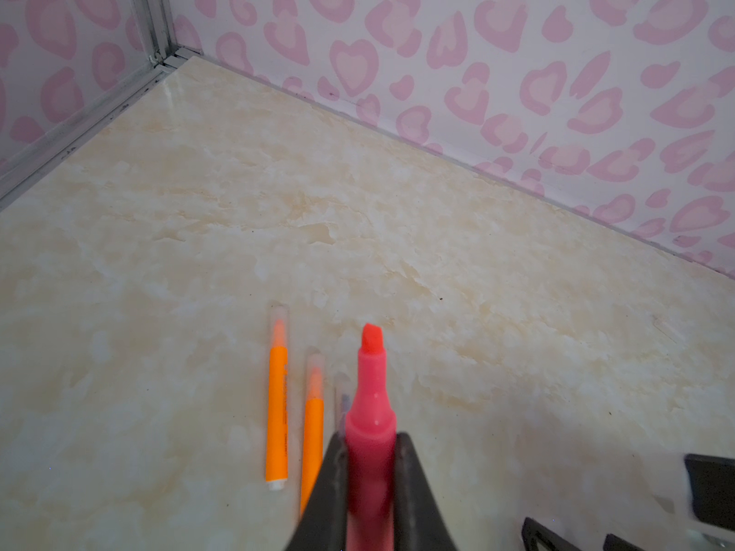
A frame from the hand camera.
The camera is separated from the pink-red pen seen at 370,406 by 8 cm.
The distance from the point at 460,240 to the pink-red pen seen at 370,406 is 36 cm.
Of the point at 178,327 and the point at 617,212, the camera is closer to the point at 178,327.
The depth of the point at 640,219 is 54 cm.
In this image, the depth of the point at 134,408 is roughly 23 cm.
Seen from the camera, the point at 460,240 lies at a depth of 41 cm.
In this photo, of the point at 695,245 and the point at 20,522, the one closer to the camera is the point at 20,522.
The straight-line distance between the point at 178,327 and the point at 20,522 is 13 cm.
